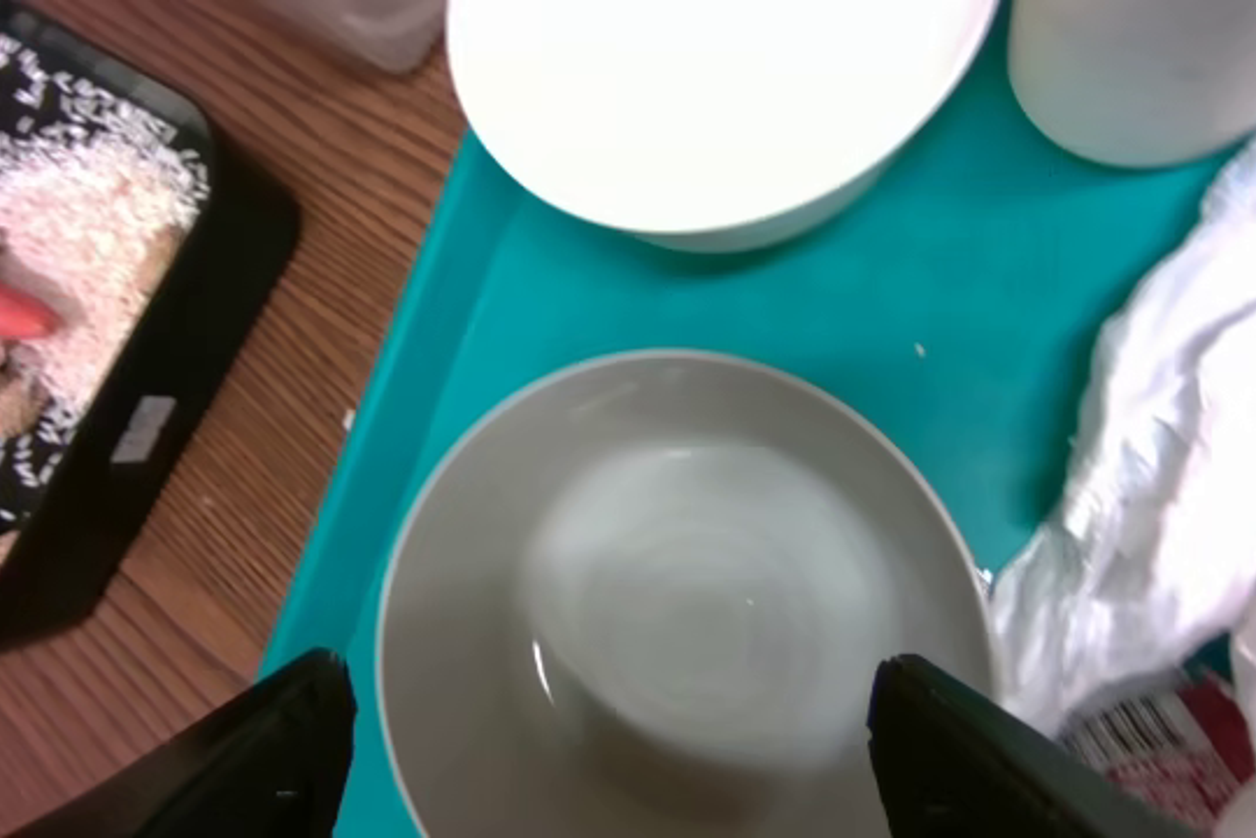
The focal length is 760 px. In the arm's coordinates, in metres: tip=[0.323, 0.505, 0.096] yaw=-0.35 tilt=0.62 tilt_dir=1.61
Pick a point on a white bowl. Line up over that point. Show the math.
White bowl: pixel (696, 119)
Spot straight below the gripper: (706, 611)
Error right in the picture ≈ 0.004 m
Error up in the picture ≈ 0.107 m
Picture right, in the arm's axes = (cos(yaw), sin(yaw)) = (cos(-0.35), sin(-0.35)) = (0.939, -0.343)
Picture up, in the arm's axes = (-sin(yaw), cos(yaw)) = (0.343, 0.939)
Move = error right · picture right + error up · picture up = 0.004 · (0.939, -0.343) + 0.107 · (0.343, 0.939) = (0.040, 0.099) m
Target = tip + move = (0.323, 0.505) + (0.040, 0.099) = (0.363, 0.604) m
Distance to move = √(0.040² + 0.099²) = 0.107 m
Lined up before the move (within 0.02 m)? 0.107 ≥ 0.02, so no
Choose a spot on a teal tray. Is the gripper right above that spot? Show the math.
Teal tray: pixel (992, 252)
Spot straight below the gripper: (706, 611)
Error right in the picture ≈ 0.068 m
Error up in the picture ≈ 0.084 m
Picture right, in the arm's axes = (cos(yaw), sin(yaw)) = (cos(-0.35), sin(-0.35)) = (0.939, -0.343)
Picture up, in the arm's axes = (-sin(yaw), cos(yaw)) = (0.343, 0.939)
Move = error right · picture right + error up · picture up = 0.068 · (0.939, -0.343) + 0.084 · (0.343, 0.939) = (0.093, 0.056) m
Target = tip + move = (0.323, 0.505) + (0.093, 0.056) = (0.416, 0.561) m
Distance to move = √(0.093² + 0.056²) = 0.109 m
Lined up (within 0.02 m)? 0.109 ≥ 0.02, so no
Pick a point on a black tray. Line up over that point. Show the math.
Black tray: pixel (175, 385)
Spot straight below the gripper: (706, 611)
Error right in the picture ≈ -0.157 m
Error up in the picture ≈ 0.060 m
Picture right, in the arm's axes = (cos(yaw), sin(yaw)) = (cos(-0.35), sin(-0.35)) = (0.939, -0.343)
Picture up, in the arm's axes = (-sin(yaw), cos(yaw)) = (0.343, 0.939)
Move = error right · picture right + error up · picture up = -0.157 · (0.939, -0.343) + 0.060 · (0.343, 0.939) = (-0.127, 0.110) m
Target = tip + move = (0.323, 0.505) + (-0.127, 0.110) = (0.196, 0.615) m
Distance to move = √((-0.127)² + 0.110²) = 0.168 m
Lined up before the move (within 0.02 m)? 0.168 ≥ 0.02, so no
